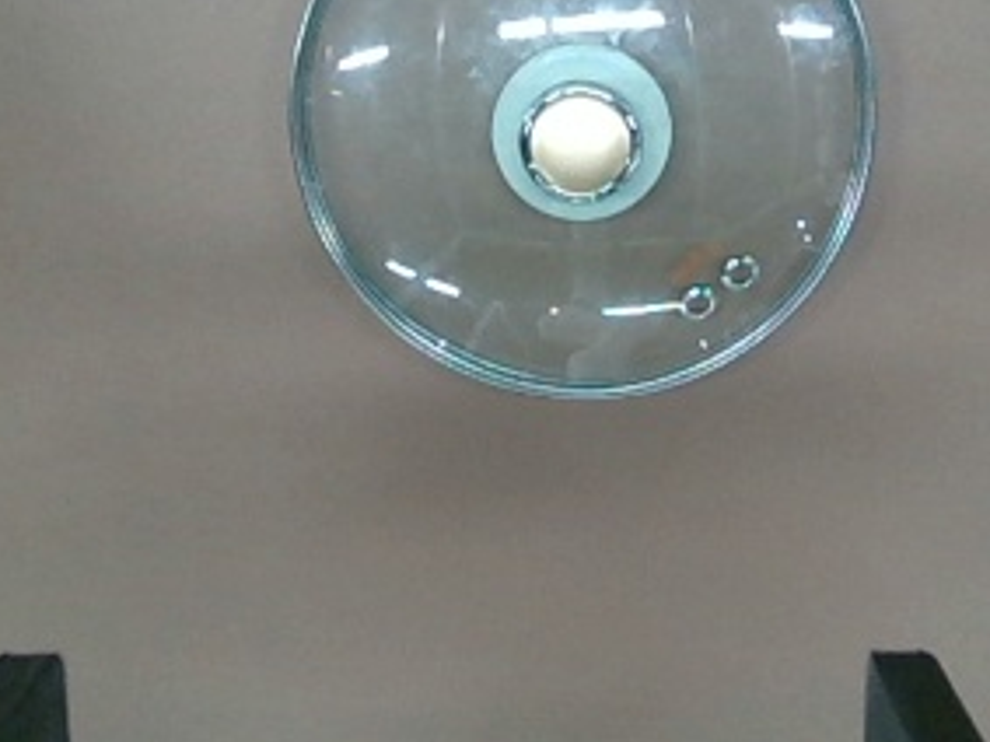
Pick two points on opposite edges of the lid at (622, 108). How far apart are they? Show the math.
Real size ≈ 23.8 cm
Edge pixels: (292, 108), (872, 108)
Size in the image = 872 - 292 = 580 px
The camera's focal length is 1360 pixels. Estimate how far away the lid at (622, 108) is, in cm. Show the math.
Distance = focal length × real size / size in the image = 1360 × 23.8 / 580 = 55.8 cm
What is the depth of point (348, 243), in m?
0.571
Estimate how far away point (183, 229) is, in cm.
57.5
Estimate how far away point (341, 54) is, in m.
0.558
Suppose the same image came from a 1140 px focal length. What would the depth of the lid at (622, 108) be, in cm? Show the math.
Distance = focal length × real size / size in the image = 1140 × 23.8 / 580 = 46.8 cm
